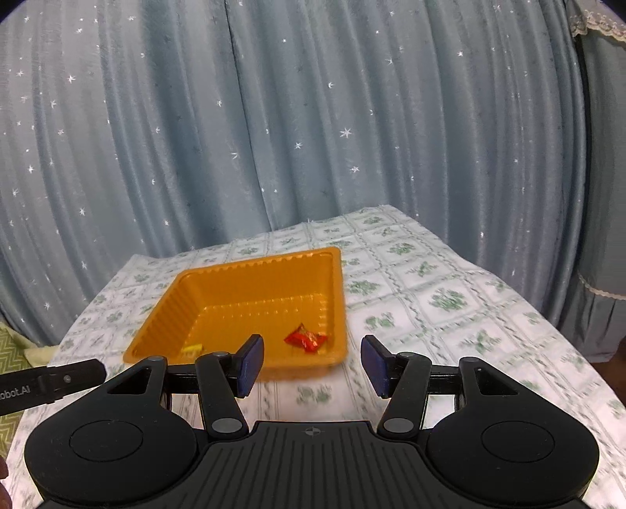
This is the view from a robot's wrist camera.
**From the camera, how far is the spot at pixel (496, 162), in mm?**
Maybe 811 millimeters.

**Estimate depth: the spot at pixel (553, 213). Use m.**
0.863 meters, roughly.

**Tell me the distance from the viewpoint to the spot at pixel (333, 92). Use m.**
I'd say 0.646 meters.

